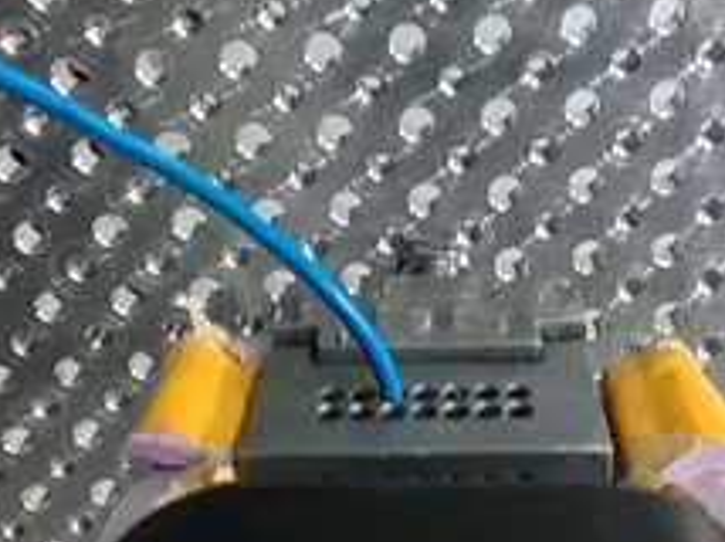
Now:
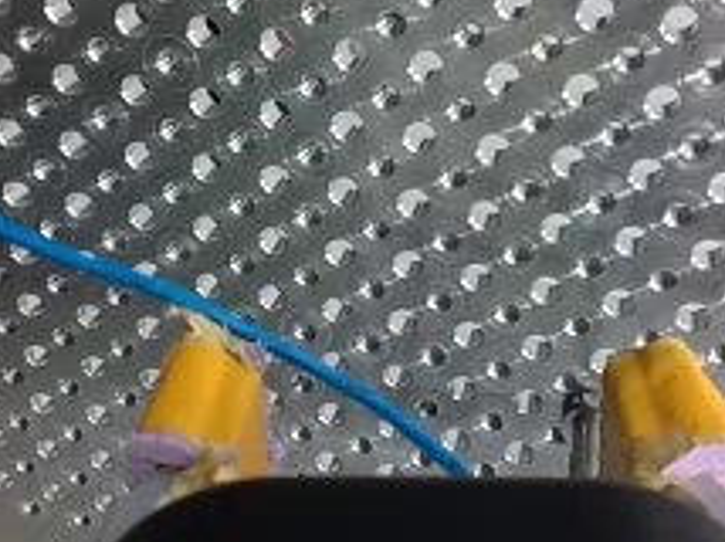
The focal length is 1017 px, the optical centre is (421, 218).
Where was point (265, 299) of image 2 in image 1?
[25, 243]
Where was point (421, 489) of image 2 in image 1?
on the gripper
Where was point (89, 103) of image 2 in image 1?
out of view
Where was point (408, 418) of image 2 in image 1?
hidden
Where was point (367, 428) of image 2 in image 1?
hidden
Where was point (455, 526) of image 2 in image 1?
on the gripper
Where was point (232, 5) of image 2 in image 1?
out of view
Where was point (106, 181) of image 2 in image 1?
out of view
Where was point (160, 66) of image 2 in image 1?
out of view
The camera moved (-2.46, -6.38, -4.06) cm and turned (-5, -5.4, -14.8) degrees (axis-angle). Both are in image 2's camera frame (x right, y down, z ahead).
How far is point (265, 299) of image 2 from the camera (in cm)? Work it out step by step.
Same point in image 1: (25, 243)
Lens distortion: small
Without the rotation = (25, 243) rotated by (5, 5.4, 14.8) degrees = (147, 68)
Parallax in y = 68 - 299 = -231 px
Pixels from centre = 68 - 218 = -150 px
Depth = (focal length * move down - pixels from centre * move ahead) / parallax = (1017 * (-6.38) - (-150) * (-4.06)) / (-231) = (-6488.46 - 609) / (-231) = -7097.46 / (-231) = 30.7 cm
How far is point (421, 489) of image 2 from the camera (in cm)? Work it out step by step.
Same point in image 1: it moves with the camera, so can't triangulate
Estimated depth: about 8.3 cm
